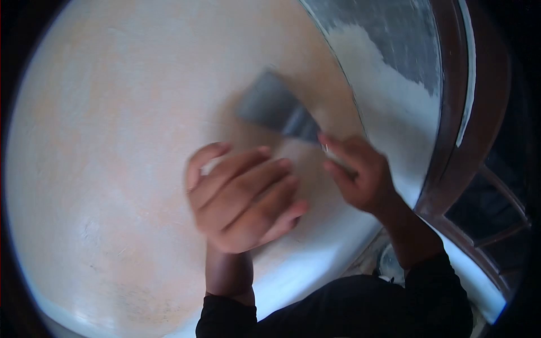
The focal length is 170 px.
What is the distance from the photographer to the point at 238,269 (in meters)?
0.26

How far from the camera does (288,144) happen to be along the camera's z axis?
277mm

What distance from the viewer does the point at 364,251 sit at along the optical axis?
3.806 feet

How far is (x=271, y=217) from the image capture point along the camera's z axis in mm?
125

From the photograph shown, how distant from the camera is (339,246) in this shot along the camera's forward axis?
67.8 centimetres

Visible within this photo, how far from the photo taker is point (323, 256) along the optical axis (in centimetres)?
63.0

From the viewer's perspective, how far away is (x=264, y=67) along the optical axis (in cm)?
19.2

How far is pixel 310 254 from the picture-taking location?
1.778ft

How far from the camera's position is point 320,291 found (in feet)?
1.34
